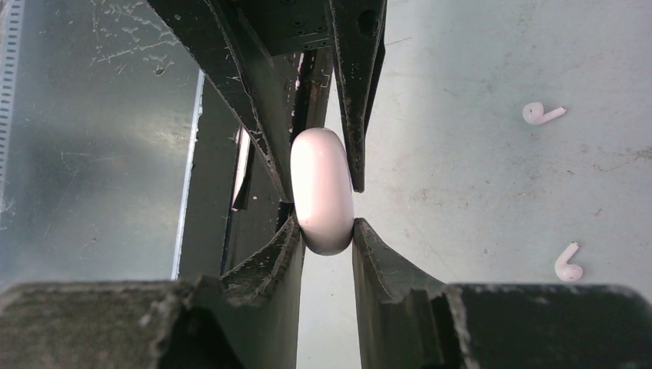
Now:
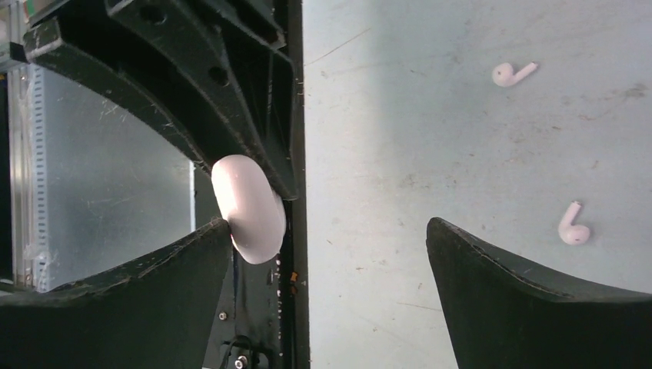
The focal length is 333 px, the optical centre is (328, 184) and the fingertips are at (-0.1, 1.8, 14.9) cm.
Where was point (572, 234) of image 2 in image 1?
[567, 272]
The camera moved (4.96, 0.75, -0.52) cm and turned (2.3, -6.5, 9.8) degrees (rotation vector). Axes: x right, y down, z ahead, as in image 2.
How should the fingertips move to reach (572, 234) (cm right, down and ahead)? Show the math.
Match in image 1: (567, 272)
Lens distortion: small
Without the rotation = (567, 272) rotated by (-2.3, 6.5, -9.8) degrees = (647, 246)
Disparity in x = 647 - 572 = 75 px
Pixels from centre = 647 - 328 = 319 px
Depth = (focal length × move right - pixels from centre × move ahead) / disparity = (333 × 4.96 - 319 × (-0.52)) / 75 = (1651.68 - (-165.88)) / 75 = 1817.56 / 75 = 24.2 cm
Right of the camera ≈ 17.9 cm
Down from the camera ≈ 3.7 cm
From the fingertips = (right, down, depth) - fingertips = (17.9, 3.7, 24.2) - (-0.1, 1.8, 14.9) = (18.0, 1.9, 9.3) cm
Would closing now pinch that exact spot? no
